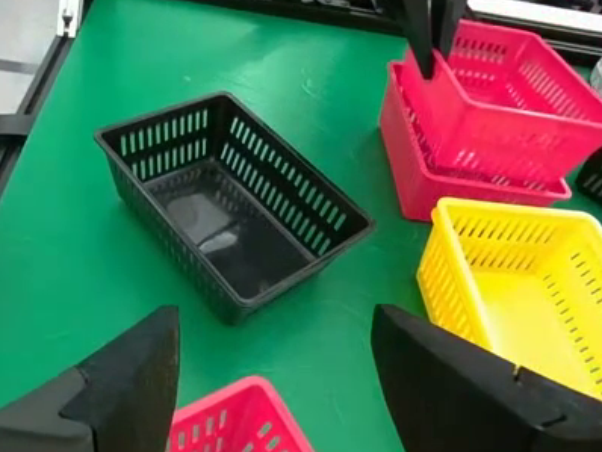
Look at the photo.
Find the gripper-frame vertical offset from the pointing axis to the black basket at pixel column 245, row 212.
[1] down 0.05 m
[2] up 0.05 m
1
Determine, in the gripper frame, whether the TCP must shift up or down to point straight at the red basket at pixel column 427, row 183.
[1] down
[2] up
1
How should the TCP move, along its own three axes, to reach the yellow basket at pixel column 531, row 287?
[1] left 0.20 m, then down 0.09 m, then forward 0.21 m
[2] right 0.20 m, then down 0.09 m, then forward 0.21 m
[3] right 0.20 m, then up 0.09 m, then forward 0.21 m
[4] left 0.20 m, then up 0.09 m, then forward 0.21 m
2
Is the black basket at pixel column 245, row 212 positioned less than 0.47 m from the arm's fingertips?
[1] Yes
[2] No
1
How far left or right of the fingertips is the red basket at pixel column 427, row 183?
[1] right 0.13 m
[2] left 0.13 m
1
